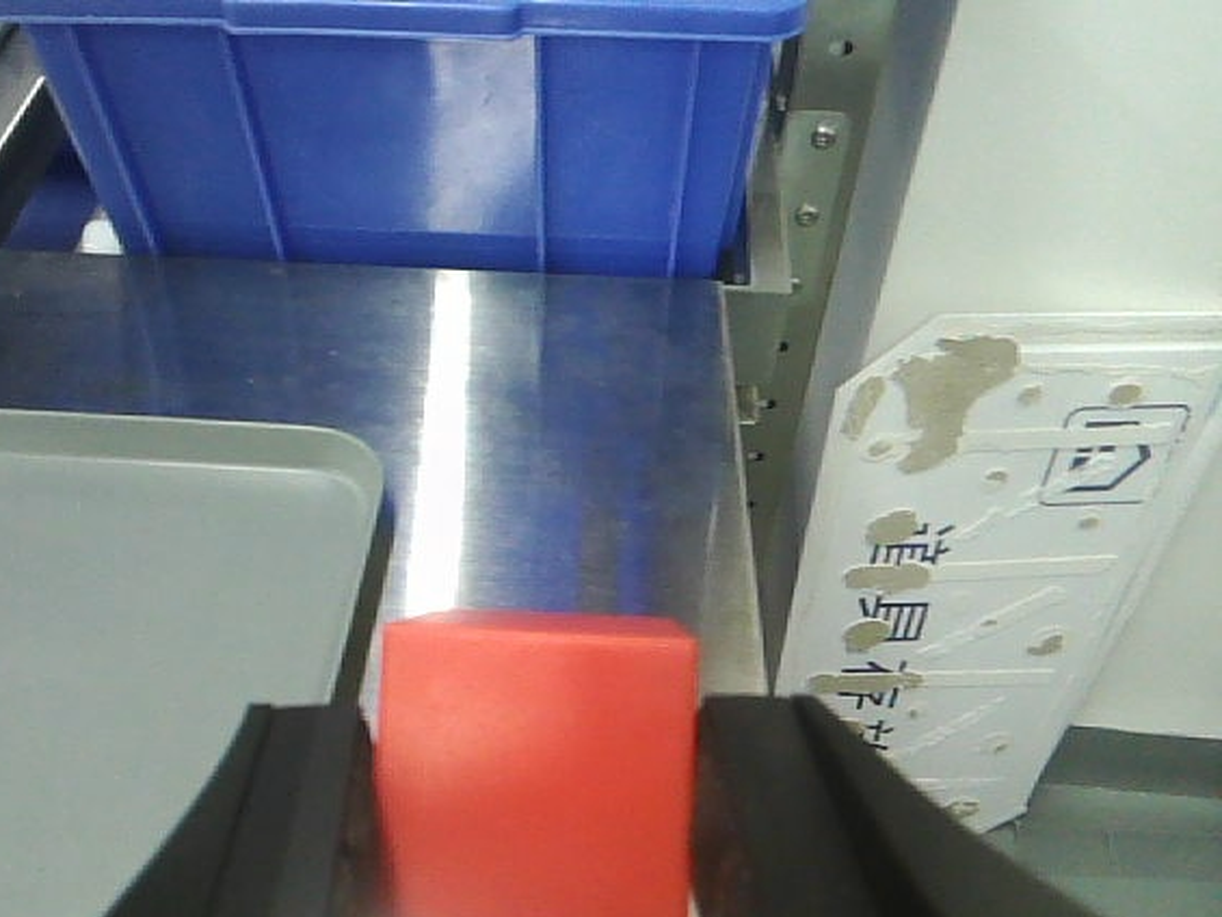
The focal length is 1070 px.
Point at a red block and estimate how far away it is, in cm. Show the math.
Pixel: (537, 777)
Opposite edges: (377, 782), (693, 795)
Size in the image = √((693 - 377)² + (795 - 782)²) = 316 px
Real size ≈ 3.2 cm
Distance = focal length · real size / size in the image = 1070 · 3.2 / 316 = 10.8 cm
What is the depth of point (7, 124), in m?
0.648
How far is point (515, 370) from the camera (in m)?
0.488
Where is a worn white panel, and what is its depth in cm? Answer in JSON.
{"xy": [1006, 565], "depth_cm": 94.3}
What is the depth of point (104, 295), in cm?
53.5
